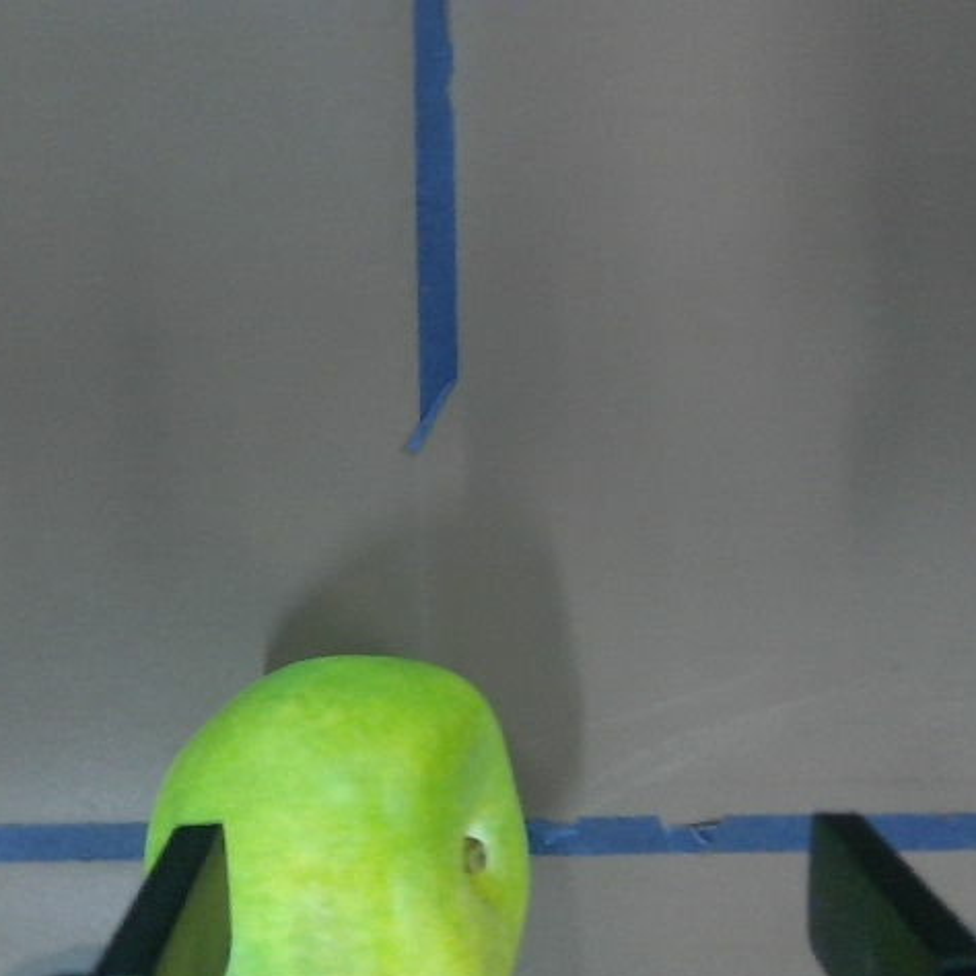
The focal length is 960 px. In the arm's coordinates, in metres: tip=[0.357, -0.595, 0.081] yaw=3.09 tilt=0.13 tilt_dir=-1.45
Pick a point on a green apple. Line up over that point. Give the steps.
Green apple: pixel (357, 781)
Spot straight below the gripper: (501, 764)
Error right in the picture ≈ -0.028 m
Error up in the picture ≈ 0.004 m
Picture right, in the arm's axes = (cos(yaw), sin(yaw)) = (cos(3.09), sin(3.09)) = (-0.999, 0.052)
Picture up, in the arm's axes = (-sin(yaw), cos(yaw)) = (-0.052, -0.999)
Move = error right · picture right + error up · picture up = -0.028 · (-0.999, 0.052) + 0.004 · (-0.052, -0.999) = (0.028, -0.005) m
Target = tip + move = (0.357, -0.595) + (0.028, -0.005) = (0.385, -0.600) m
Distance to move = √(0.028² + (-0.005)²) = 0.028 m
Lined up before the move (within 0.02 m)? 0.028 ≥ 0.02, so no
